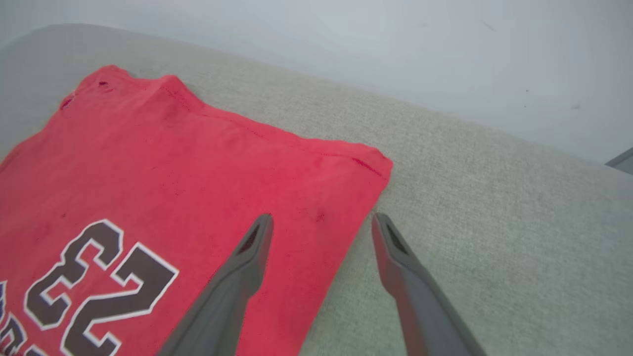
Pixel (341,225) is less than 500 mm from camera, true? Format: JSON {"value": true}
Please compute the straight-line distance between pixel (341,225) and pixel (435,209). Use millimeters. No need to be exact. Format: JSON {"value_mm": 78}
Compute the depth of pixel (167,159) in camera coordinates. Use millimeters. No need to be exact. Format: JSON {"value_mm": 224}
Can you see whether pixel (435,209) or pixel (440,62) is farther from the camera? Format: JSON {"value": "pixel (440,62)"}
